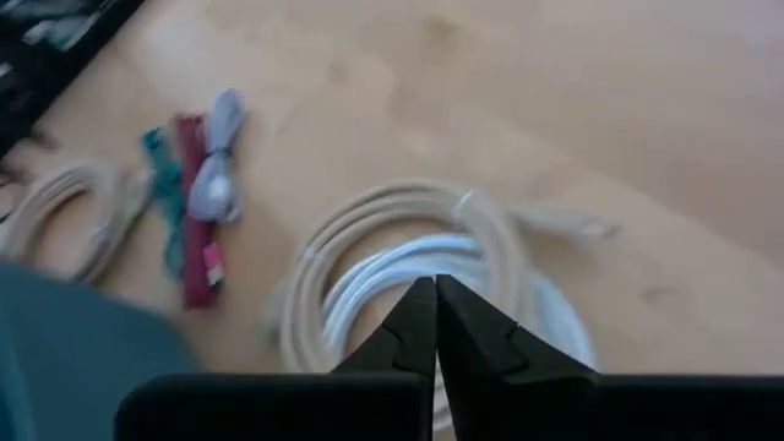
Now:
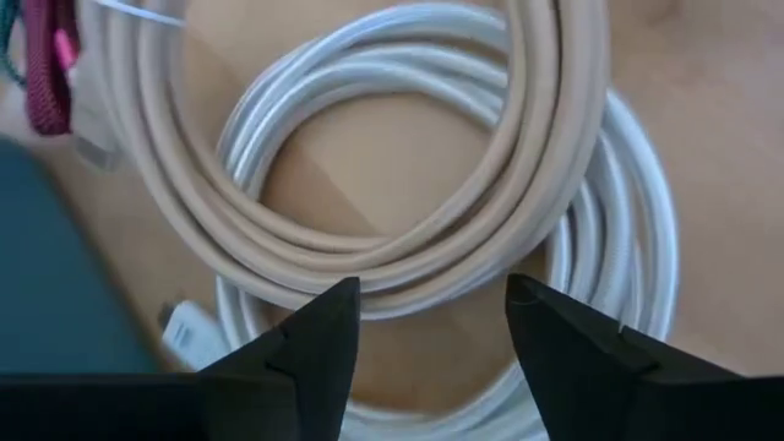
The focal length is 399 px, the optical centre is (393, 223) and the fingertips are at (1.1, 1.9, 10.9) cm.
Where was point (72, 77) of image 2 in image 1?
[212, 274]
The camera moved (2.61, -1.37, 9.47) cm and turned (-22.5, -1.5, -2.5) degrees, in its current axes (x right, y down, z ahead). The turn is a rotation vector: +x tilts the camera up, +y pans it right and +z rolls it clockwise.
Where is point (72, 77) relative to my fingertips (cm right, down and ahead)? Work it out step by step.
Match in image 1: (212, 274)
Lens distortion: small
Without the rotation = (212, 274) rotated by (22.5, 1.5, 2.5) degrees = (220, 107)
Parallax in x = 220 − 72 = 148 px
Pixels from centre = 220 − 393 = -173 px
Depth = (focal length × move right − pixels from centre × move ahead) ÷ parallax = (399 × 2.61 − (-173) × 9.47) ÷ 148 = (1041.39 − (-1638.31)) ÷ 148 = 2679.7 ÷ 148 = 18.1 cm
Right of the camera ≈ -14.7 cm
Down from the camera ≈ -6.7 cm
Offset = (right, down, depth) − fingertips = (-14.7, -6.7, 18.1) − (1.1, 1.9, 10.9) = (-15.8, -8.6, 7.2) cm
Is that point where the fingertips would close? no
